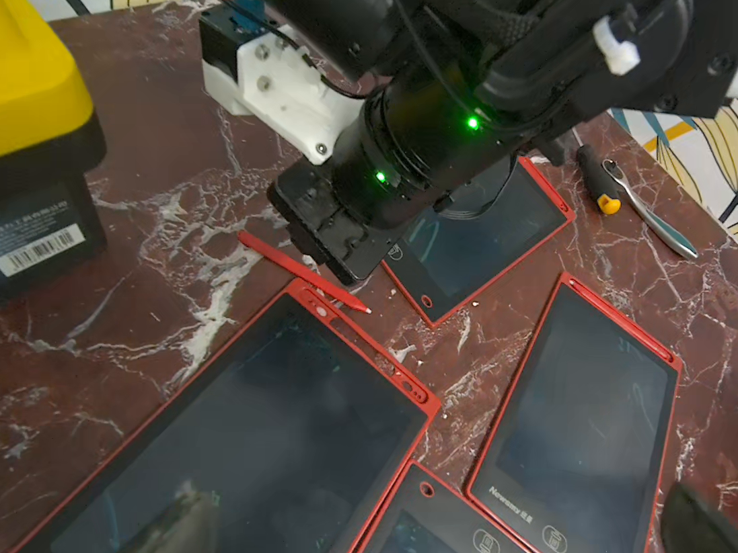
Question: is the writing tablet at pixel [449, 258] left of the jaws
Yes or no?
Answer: No

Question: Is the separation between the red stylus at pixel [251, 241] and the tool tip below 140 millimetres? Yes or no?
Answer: No

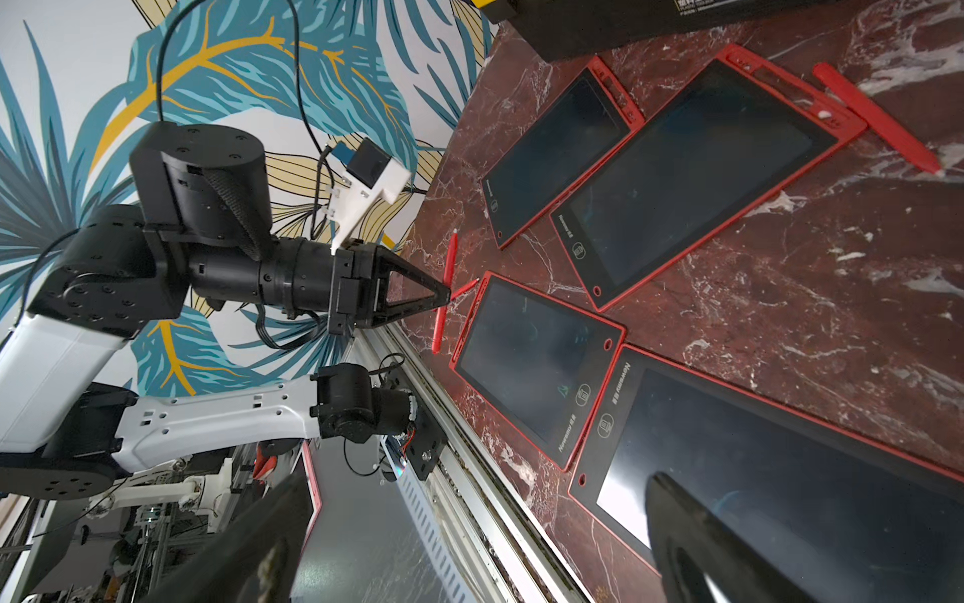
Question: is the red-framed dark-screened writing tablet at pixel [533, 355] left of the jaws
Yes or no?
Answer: No

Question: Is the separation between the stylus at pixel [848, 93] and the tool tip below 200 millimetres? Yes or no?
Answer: No

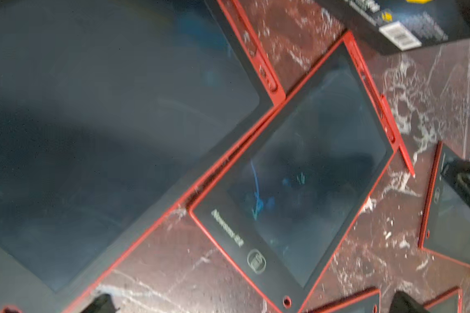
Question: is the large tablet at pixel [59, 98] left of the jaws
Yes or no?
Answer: Yes

